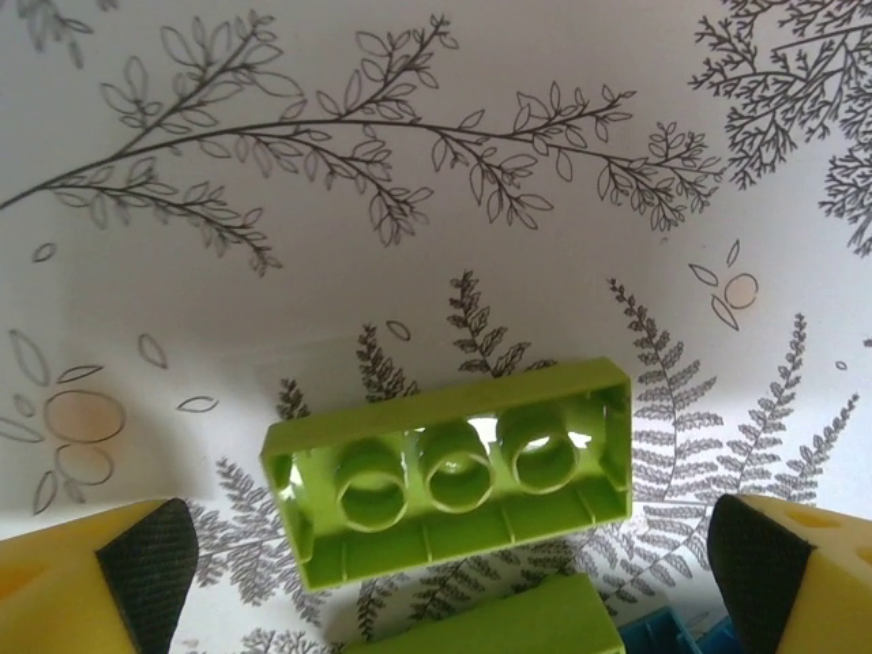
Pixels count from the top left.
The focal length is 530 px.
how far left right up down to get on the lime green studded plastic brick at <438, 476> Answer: left: 2 mm, up: 1 mm
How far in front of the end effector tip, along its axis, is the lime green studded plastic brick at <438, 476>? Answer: about 10 mm
